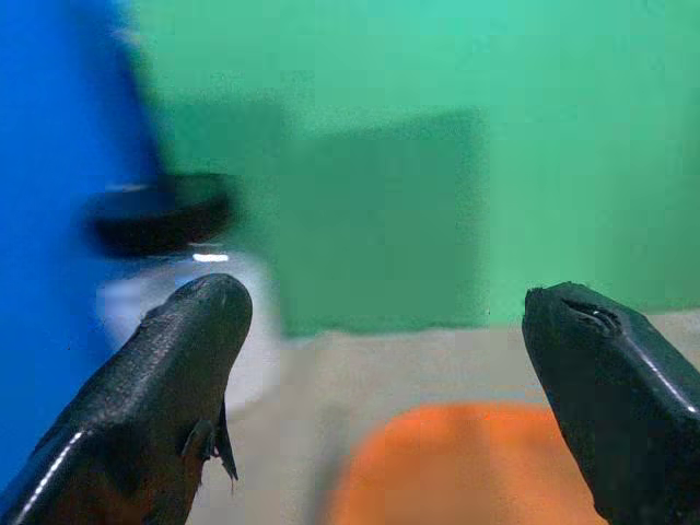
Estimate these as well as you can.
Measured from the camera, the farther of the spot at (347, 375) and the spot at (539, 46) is the spot at (347, 375).
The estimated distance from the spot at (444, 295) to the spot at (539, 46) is 19.4 cm.
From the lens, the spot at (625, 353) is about 6.8 cm away.
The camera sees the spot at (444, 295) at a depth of 37.4 cm.
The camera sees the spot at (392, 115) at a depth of 31.1 cm.
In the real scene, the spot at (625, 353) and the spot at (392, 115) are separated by 27.1 cm, point to point.
